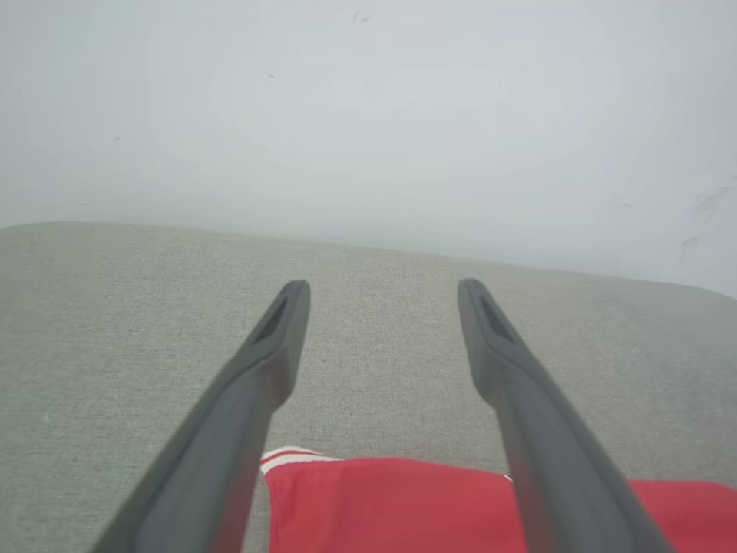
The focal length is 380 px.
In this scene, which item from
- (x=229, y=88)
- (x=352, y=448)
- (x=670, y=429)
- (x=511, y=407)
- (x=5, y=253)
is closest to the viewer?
(x=511, y=407)

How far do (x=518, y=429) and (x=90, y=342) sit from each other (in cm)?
33.3

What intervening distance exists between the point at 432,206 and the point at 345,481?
509 mm

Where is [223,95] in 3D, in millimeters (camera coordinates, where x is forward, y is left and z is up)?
(525, 201, 252)

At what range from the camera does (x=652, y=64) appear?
1.754ft

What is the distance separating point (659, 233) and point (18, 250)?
99.8cm

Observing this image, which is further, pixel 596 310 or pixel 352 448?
pixel 596 310

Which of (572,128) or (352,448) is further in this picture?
(572,128)

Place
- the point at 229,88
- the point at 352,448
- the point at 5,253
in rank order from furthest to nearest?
the point at 229,88 > the point at 5,253 > the point at 352,448

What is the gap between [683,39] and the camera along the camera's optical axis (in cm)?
51.5

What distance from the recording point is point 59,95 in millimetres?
513

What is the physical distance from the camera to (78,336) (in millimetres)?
302

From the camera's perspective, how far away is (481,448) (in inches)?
10.52

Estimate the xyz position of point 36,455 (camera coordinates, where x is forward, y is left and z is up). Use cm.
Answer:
(22.6, 19.2, -10.4)

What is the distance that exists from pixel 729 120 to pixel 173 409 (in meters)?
0.913

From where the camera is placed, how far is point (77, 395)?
0.856 feet

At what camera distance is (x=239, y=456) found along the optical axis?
0.065 m

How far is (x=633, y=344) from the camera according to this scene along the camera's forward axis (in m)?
0.400

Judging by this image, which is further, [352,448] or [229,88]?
[229,88]

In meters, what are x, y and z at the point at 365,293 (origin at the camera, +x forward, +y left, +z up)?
(0.405, 0.003, -0.017)

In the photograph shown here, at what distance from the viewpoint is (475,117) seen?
0.563 m

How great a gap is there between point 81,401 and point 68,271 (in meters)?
0.172

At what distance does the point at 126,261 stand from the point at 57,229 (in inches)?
4.88
